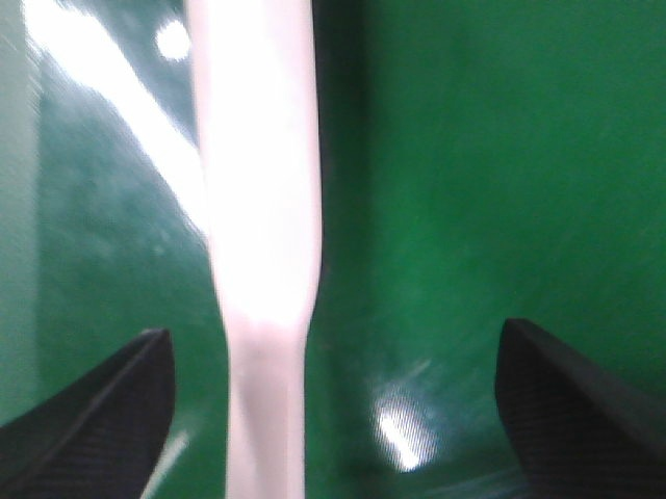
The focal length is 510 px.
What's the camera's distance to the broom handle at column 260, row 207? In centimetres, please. It's 15.9 cm away.
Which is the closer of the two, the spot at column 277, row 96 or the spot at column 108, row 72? The spot at column 277, row 96, it seems.
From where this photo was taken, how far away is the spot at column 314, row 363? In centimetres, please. 22.5 cm or so.
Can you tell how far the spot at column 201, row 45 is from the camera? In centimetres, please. The spot at column 201, row 45 sits about 16.2 cm away.
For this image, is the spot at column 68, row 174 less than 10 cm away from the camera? No
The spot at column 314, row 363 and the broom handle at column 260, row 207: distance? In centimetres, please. Close to 9.4 cm.
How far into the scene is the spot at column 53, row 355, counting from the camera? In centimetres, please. It's about 22.8 cm away.
